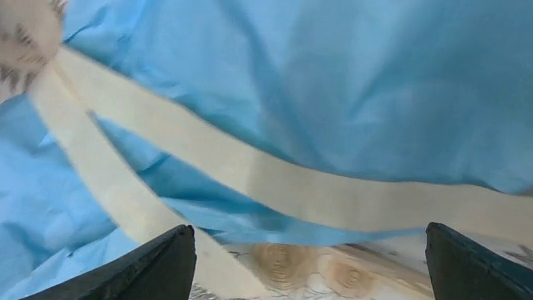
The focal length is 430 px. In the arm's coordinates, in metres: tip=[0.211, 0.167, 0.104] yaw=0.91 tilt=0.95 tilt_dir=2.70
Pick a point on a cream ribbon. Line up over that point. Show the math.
Cream ribbon: at (79, 90)
Where the gripper would land: (364, 219)
Gap right in the image ≈ -0.138 m
Gap up in the image ≈ 0.069 m
Image right, in the arm's axes = (cos(yaw), sin(yaw)) = (cos(0.91), sin(0.91)) = (0.614, 0.790)
Image up, in the arm's axes = (-sin(yaw), cos(yaw)) = (-0.790, 0.614)
Move = gap right × image right + gap up × image up = -0.138 × (0.614, 0.790) + 0.069 × (-0.790, 0.614) = (-0.139, -0.067) m
Goal = tip + move = (0.211, 0.167) + (-0.139, -0.067) = (0.072, 0.100) m
Length of the move = √((-0.139)² + (-0.067)²) = 0.154 m
Lined up already (within 0.02 m)? 0.154 ≥ 0.02, so no
